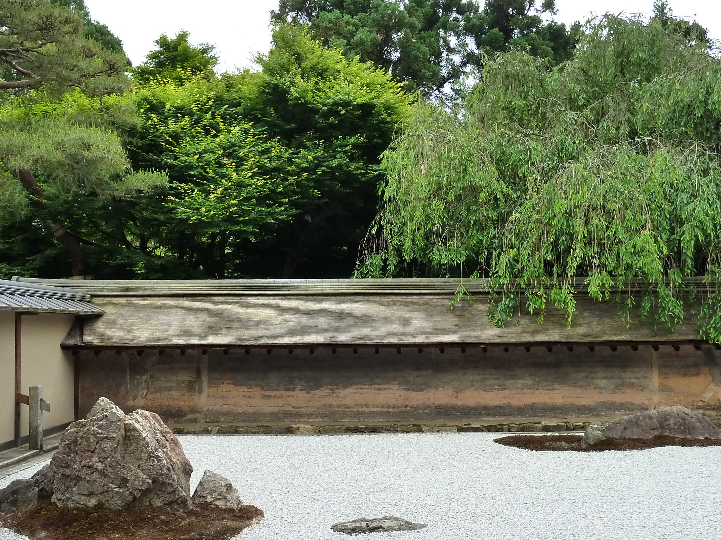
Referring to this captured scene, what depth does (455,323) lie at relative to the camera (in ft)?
35.4

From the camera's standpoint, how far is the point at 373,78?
19.1 meters

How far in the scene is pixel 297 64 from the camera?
1899 cm

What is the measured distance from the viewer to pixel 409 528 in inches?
210

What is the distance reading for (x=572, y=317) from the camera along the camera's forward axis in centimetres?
1084

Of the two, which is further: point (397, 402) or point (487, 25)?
point (487, 25)

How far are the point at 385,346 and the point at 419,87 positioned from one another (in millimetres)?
14257

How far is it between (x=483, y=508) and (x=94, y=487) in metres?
3.23

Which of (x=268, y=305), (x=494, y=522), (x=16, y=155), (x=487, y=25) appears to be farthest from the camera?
(x=487, y=25)

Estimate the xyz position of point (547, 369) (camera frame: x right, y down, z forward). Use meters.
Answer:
(2.90, 1.54, 10.73)

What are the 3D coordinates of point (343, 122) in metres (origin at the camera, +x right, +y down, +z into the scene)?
(-0.43, -3.66, 17.69)

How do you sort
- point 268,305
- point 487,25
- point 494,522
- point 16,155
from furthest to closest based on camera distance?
1. point 487,25
2. point 16,155
3. point 268,305
4. point 494,522

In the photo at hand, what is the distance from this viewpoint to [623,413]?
34.9ft

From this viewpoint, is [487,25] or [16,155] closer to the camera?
[16,155]

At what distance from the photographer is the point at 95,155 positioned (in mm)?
14245

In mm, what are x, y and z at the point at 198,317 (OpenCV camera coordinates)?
(-2555, 751, 11104)

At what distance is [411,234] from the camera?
441 inches

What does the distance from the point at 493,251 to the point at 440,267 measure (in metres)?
1.48

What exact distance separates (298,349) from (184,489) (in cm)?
509

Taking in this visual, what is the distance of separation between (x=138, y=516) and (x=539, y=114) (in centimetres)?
885

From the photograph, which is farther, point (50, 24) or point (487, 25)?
point (487, 25)

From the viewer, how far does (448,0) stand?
84.2 ft

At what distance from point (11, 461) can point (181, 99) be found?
39.9ft
